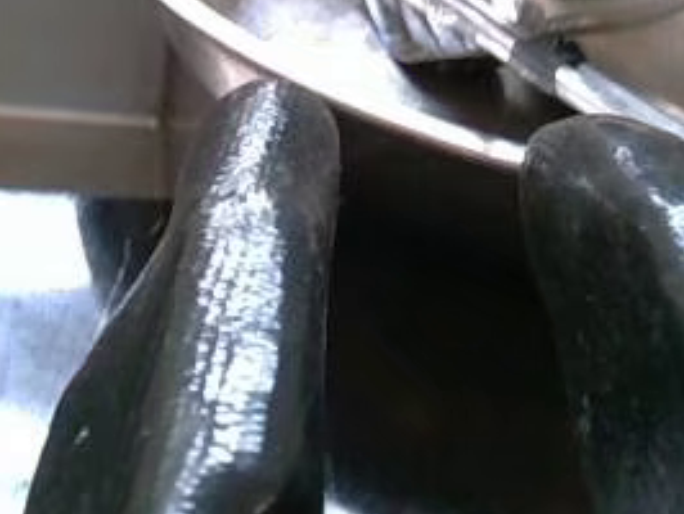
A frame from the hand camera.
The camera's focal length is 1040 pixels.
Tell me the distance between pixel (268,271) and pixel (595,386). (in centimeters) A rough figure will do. 3 cm
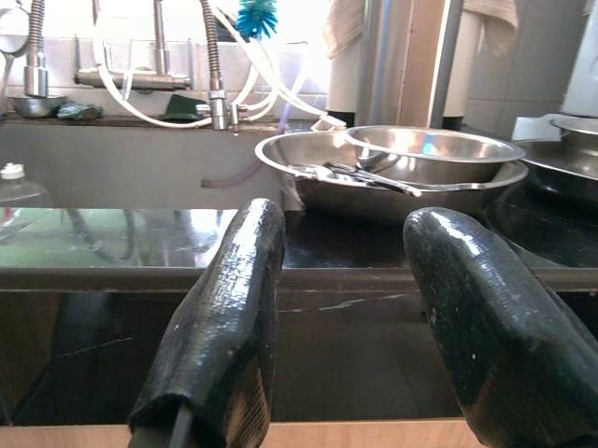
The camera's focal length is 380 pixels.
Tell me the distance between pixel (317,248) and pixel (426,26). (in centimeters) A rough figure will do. 33 cm
